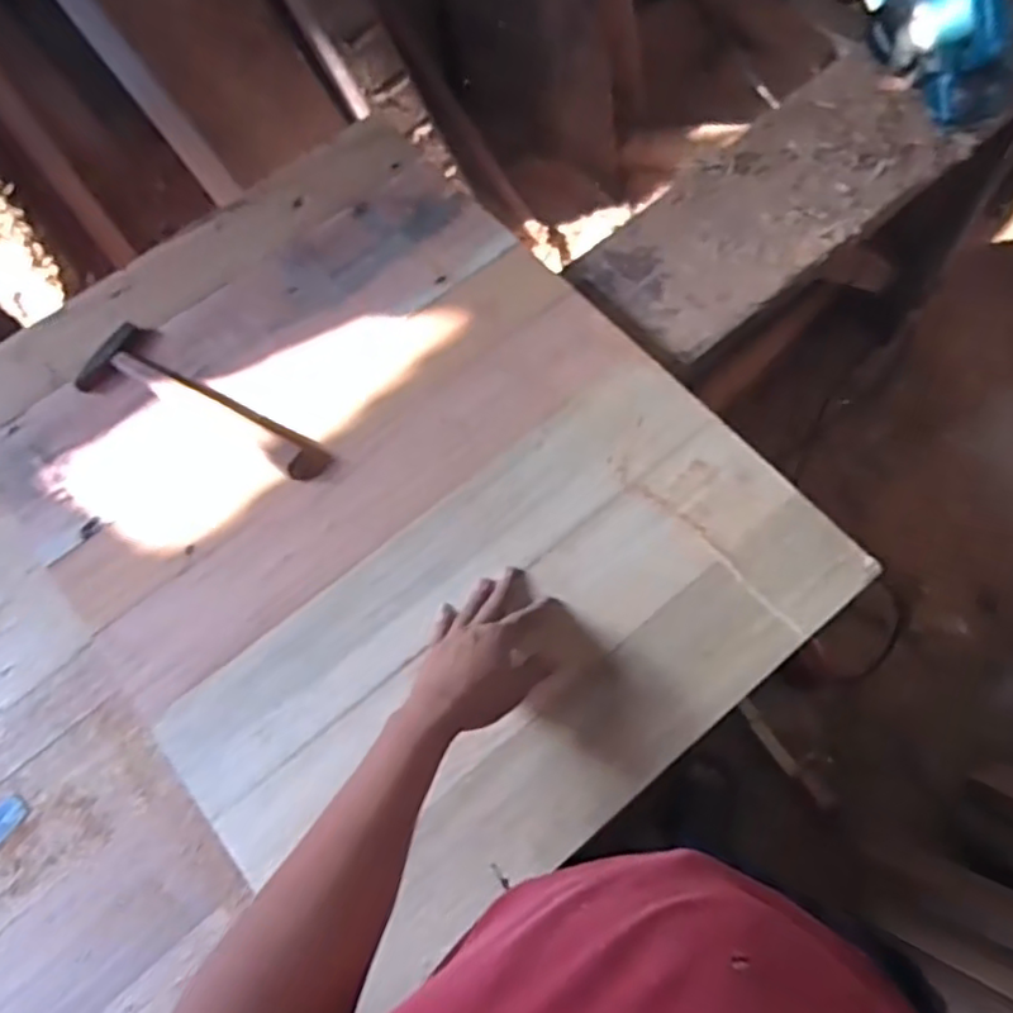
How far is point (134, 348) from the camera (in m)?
0.82
